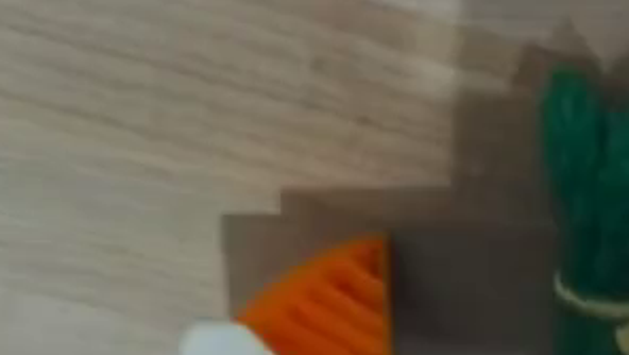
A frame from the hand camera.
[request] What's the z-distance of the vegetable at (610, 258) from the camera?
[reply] 169 mm
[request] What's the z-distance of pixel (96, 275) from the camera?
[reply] 198 mm
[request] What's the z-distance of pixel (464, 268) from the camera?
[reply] 193 mm
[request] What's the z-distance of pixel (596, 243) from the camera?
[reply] 170 mm
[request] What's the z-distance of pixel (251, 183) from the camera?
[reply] 187 mm
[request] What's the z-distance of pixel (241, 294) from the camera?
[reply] 198 mm
